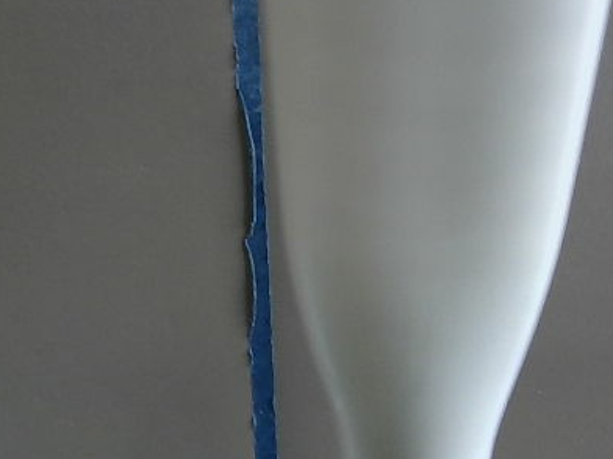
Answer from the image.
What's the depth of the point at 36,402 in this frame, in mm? The point at 36,402 sits about 333 millimetres away.
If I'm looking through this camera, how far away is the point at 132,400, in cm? Depth: 33.3 centimetres.
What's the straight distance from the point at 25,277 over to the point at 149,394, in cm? Just about 7.5 centimetres.
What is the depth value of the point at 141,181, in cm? The camera is 29.7 centimetres from the point at 141,181.
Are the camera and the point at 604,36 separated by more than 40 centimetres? no
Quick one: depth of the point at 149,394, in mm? I'd estimate 331 millimetres.
